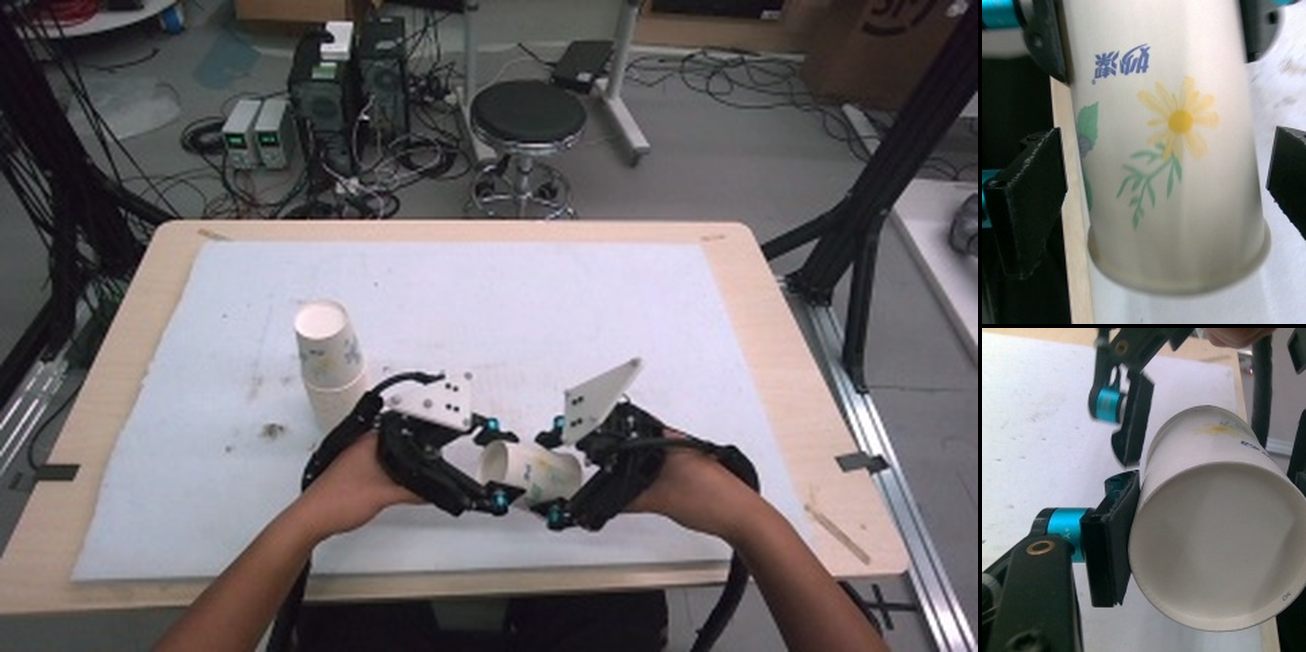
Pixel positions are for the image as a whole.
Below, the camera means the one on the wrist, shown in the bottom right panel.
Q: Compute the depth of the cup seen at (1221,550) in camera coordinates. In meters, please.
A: 0.082 meters.
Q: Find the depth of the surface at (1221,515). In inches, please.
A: 3.1 inches.
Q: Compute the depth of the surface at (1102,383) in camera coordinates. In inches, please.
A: 5.3 inches.
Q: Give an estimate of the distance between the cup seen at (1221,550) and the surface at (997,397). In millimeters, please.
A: 334 millimeters.
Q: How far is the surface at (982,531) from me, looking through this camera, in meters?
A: 0.237 meters.
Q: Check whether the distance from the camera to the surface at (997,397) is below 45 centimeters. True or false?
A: True.
